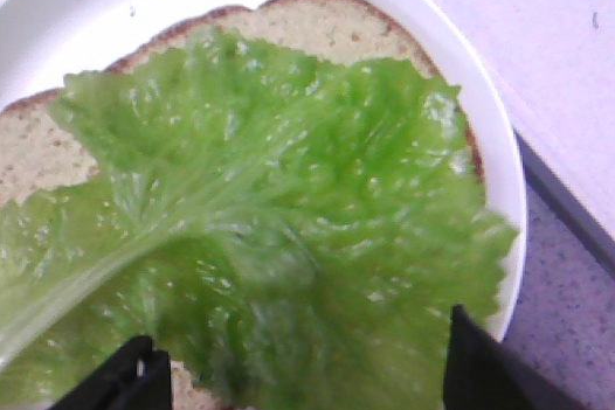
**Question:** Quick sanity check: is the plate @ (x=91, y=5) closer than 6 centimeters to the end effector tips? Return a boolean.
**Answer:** false

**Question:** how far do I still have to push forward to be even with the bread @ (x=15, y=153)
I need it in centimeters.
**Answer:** 6.7 centimeters or so.

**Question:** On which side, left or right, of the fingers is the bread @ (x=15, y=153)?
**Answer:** I'd say left.

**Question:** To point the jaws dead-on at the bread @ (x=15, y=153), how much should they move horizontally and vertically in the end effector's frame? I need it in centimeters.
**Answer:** You'd move 8.5 centimeters left and 2.9 centimeters up.

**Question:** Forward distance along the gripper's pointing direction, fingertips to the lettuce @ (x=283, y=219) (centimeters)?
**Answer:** The lettuce @ (x=283, y=219) is 4.5 centimeters ahead.

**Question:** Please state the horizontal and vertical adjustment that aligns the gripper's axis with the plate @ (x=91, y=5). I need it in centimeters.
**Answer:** Shift 7.1 centimeters left and 6.9 centimeters up.

